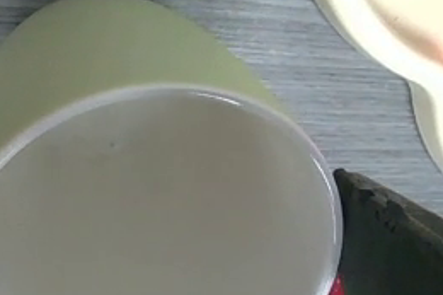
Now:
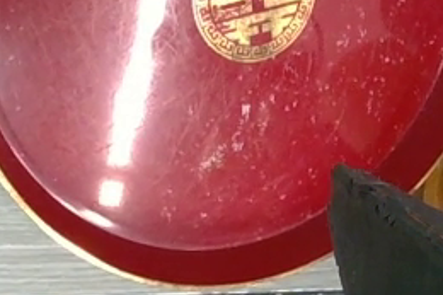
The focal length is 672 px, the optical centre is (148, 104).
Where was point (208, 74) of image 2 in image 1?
out of view
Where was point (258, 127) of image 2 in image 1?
out of view
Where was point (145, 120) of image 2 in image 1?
out of view
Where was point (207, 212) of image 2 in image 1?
out of view
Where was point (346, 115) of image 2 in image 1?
out of view
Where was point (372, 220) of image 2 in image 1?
on the gripper
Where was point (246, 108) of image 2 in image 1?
out of view
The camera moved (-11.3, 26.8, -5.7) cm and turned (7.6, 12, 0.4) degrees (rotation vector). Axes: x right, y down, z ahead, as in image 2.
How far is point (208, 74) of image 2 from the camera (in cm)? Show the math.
Same point in image 1: out of view, so can't triangulate
Depth by eye ≈ 33.3 cm
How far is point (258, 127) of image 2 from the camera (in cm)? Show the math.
Same point in image 1: out of view, so can't triangulate
Depth by eye ≈ 35.4 cm
